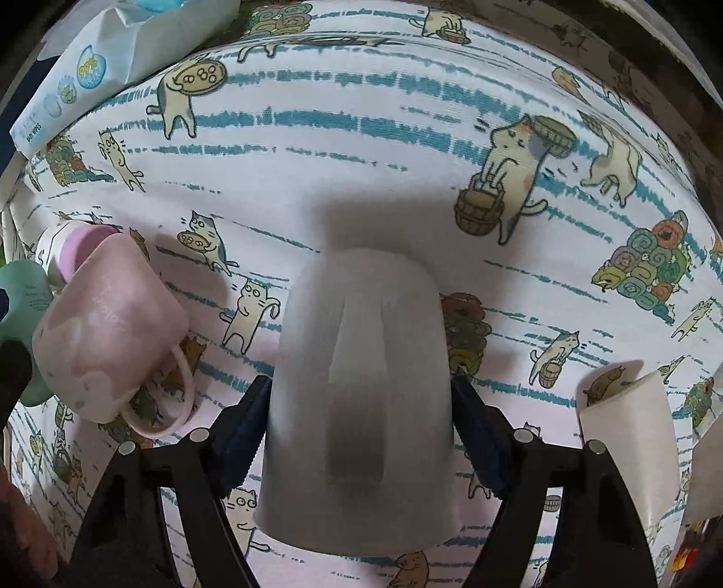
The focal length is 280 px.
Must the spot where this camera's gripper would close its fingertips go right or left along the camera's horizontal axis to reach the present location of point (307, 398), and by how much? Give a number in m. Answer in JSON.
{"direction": "left", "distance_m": 0.018}

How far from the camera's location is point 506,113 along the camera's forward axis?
0.06m

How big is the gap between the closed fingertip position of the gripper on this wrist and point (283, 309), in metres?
0.08

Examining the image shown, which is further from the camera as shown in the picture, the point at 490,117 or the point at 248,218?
the point at 248,218

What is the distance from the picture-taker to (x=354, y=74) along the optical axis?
6.4 cm

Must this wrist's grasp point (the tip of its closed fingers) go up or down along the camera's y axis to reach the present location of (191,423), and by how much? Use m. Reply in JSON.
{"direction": "down", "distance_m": 0.036}

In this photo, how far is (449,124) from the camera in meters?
0.07

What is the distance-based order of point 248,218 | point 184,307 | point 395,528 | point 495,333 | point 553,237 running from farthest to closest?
point 184,307 > point 495,333 > point 248,218 > point 553,237 > point 395,528

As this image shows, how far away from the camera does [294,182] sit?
10.0 cm

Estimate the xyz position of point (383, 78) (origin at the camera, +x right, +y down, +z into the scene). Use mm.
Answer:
(7, -68, 63)

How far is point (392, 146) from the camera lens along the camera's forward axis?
8.1cm

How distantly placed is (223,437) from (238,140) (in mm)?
106

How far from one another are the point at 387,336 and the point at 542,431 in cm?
14.5

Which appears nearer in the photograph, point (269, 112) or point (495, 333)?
point (269, 112)

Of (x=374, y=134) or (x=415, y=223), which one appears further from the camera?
(x=415, y=223)

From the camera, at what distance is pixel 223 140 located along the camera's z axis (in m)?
0.09

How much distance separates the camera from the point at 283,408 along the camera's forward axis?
0.283 ft

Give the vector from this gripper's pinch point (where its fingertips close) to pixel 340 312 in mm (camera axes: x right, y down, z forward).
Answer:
(-8, -34, -31)

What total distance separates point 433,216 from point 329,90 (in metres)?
0.06

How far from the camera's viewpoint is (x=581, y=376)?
155 millimetres

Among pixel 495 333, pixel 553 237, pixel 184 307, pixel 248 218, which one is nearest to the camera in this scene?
pixel 553 237

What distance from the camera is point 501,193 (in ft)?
0.28

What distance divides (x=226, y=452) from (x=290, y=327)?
2.08 inches

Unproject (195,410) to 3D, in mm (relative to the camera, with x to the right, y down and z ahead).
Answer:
(-103, 65, 141)

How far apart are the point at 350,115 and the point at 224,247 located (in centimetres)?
11.3

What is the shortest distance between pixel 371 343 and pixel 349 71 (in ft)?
0.29

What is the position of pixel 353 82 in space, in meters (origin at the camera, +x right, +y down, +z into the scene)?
(-0.002, -0.069, 0.066)
